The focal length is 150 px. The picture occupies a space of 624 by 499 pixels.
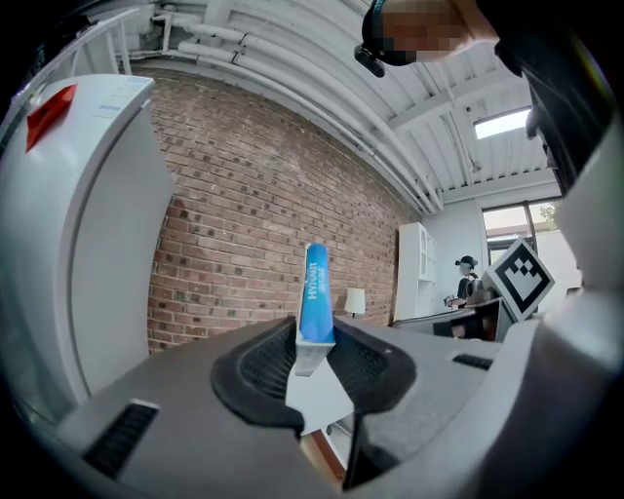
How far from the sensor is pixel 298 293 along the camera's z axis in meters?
0.941

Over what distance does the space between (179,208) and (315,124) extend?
131.9 cm

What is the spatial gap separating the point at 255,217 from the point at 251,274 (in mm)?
324

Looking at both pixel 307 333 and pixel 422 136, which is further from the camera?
pixel 422 136

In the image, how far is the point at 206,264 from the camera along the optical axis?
2.122 feet

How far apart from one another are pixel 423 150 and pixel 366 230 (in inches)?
60.58

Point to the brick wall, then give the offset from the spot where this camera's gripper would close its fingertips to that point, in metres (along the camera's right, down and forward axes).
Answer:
[254, 206], offset (-0.338, -0.322, 0.698)

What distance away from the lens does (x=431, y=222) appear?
8.279 ft

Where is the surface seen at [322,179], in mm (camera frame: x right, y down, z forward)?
(86, -588, 1122)

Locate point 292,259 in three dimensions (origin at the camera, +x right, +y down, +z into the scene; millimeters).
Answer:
(-119, 49, 933)

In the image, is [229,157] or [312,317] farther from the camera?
[229,157]

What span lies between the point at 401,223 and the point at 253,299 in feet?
7.214

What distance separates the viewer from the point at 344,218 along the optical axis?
1242 mm

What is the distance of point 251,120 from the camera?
2.591 feet

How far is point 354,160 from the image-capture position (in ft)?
4.644

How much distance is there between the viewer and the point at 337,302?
3.732 ft

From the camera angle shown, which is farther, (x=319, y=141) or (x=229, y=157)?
(x=319, y=141)

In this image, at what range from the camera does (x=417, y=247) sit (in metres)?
1.668
